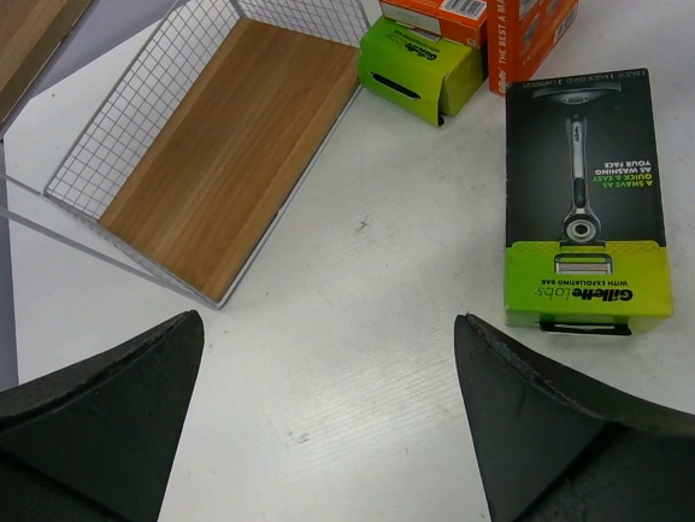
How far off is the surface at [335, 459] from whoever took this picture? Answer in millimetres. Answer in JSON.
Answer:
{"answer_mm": 364}
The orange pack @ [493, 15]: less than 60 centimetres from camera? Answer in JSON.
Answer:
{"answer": true}
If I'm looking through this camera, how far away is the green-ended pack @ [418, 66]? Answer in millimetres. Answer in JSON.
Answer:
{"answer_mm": 399}
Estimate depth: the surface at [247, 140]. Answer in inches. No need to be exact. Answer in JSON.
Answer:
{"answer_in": 19}
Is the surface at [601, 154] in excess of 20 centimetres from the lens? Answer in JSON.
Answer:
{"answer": true}
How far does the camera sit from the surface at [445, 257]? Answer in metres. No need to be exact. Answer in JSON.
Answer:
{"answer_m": 0.39}
